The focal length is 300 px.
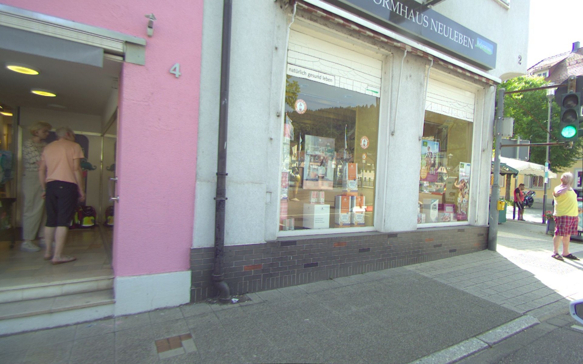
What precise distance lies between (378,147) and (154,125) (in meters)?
3.51

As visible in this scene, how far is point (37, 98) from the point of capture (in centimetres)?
536

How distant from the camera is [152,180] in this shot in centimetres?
319

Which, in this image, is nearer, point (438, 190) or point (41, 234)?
point (41, 234)

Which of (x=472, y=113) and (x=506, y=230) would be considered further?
(x=506, y=230)

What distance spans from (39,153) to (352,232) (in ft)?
14.1

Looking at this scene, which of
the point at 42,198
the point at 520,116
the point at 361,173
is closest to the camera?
the point at 42,198

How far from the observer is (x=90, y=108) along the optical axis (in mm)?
5991

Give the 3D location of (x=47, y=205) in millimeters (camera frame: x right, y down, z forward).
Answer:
(-2950, 250, 3587)

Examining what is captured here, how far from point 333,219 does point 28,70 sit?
14.9 feet

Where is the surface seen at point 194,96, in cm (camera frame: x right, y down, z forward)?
(-114, -97, 342)

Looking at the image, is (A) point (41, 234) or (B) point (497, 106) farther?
(B) point (497, 106)

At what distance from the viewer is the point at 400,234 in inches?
204

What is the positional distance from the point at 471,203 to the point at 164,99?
6.41 meters

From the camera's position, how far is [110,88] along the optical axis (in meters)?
3.55

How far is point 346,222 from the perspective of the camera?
5108 mm

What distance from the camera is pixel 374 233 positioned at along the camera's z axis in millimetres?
4812

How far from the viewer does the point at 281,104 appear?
3951 mm

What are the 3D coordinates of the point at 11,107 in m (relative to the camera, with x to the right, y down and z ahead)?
(-5.11, -1.34, 5.43)

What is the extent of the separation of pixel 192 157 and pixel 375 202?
10.3 feet

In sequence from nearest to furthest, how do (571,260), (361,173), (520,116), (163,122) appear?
1. (163,122)
2. (361,173)
3. (571,260)
4. (520,116)

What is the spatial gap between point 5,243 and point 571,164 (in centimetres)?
3529

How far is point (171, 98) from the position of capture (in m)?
3.27
